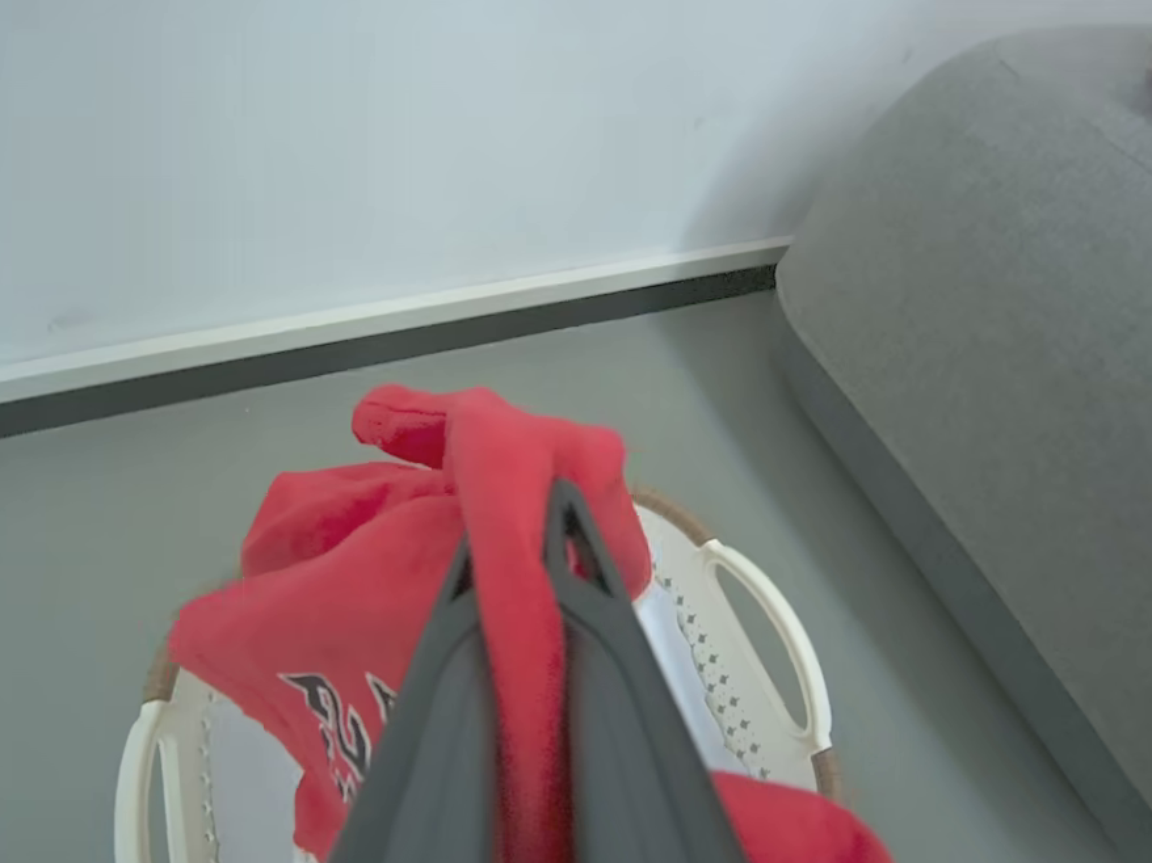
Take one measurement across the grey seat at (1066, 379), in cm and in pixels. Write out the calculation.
Physical size ≈ 48.7 cm
Edge pixels: (1066, 29), (1066, 773)
Size in pixels = 773 − 29 = 744 px
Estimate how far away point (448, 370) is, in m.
0.600
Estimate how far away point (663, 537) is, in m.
0.377
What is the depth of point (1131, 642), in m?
0.345
